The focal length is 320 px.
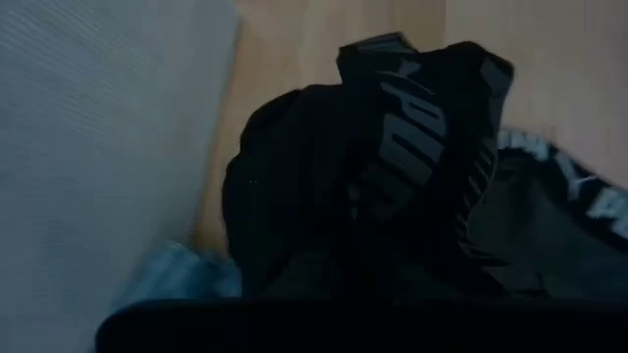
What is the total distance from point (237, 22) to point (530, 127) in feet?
0.933

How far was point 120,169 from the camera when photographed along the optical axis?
0.205m

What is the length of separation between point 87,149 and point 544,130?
1.019 ft

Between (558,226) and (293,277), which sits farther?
(558,226)

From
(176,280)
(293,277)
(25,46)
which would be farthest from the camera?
(176,280)

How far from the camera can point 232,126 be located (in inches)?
12.51

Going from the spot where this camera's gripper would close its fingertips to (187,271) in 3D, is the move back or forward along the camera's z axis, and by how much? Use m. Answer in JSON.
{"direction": "forward", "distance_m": 0.114}

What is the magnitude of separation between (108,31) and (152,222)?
0.131 meters

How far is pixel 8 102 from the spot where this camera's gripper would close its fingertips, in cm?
16.3

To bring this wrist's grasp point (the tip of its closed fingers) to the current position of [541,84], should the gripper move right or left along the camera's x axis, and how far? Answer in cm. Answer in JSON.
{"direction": "right", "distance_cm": 16.5}

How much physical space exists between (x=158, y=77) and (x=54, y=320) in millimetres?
163

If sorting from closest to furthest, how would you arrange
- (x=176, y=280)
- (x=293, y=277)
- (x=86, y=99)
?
(x=293, y=277)
(x=86, y=99)
(x=176, y=280)

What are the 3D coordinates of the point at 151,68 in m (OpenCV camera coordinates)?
(-0.115, -0.078, 0.220)

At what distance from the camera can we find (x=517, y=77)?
0.251 metres

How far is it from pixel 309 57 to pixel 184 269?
0.718 ft

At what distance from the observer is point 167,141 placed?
244 millimetres

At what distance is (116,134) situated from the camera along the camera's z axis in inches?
7.82

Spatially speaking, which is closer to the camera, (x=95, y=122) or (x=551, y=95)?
(x=95, y=122)

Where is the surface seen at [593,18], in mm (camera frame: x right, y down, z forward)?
(214, -125, 244)

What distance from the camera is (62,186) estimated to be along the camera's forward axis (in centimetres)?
17.0

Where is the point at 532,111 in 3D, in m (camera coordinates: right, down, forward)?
(0.167, -0.053, 0.243)

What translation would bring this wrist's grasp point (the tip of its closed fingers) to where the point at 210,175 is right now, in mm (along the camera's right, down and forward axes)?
(-112, -23, 197)

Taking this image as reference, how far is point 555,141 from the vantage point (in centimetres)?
23.5

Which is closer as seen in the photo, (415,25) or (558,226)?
(558,226)

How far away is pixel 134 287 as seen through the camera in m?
0.222

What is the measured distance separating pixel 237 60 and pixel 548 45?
0.279 metres

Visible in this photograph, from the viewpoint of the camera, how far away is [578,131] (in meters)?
0.232
